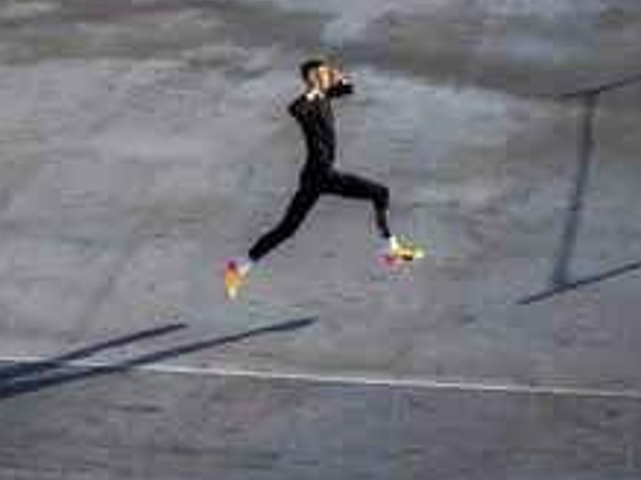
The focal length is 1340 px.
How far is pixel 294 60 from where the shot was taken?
1427 cm

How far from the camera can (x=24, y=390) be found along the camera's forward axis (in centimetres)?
921

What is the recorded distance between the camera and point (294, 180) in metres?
11.8

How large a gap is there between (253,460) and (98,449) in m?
1.02

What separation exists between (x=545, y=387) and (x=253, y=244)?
2899mm

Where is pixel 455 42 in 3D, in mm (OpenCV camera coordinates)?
(1470, -2154, 14453)

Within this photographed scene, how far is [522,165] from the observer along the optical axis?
1177 cm

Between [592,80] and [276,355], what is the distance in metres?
5.50

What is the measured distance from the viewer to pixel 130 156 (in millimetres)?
12374

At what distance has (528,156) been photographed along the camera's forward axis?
1192 cm

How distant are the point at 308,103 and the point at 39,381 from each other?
8.78ft

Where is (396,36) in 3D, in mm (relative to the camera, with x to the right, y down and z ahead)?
(844, -2249, 14676)

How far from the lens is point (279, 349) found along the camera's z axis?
946 cm

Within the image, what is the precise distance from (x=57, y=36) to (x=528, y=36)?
536 centimetres

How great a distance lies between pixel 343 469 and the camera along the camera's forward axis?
27.0 ft

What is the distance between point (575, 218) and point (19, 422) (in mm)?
4722

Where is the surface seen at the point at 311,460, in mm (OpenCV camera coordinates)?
(-50, 1359, 8341)

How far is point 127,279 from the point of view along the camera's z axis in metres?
10.5
